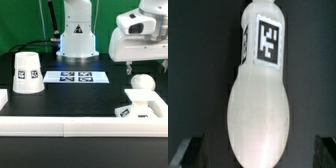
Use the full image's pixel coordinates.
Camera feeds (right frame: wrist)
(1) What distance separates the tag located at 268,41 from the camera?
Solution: 10.6 centimetres
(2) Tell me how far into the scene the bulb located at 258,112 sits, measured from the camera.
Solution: 9.4 centimetres
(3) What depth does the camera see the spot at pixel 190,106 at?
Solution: 14.6 centimetres
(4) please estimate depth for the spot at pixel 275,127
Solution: 9.6 centimetres
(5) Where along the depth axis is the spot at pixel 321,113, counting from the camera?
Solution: 15.4 centimetres
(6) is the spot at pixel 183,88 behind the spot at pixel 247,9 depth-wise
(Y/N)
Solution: Y
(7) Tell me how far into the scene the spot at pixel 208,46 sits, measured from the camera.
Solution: 14.5 centimetres
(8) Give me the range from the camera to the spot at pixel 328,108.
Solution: 15.4 centimetres
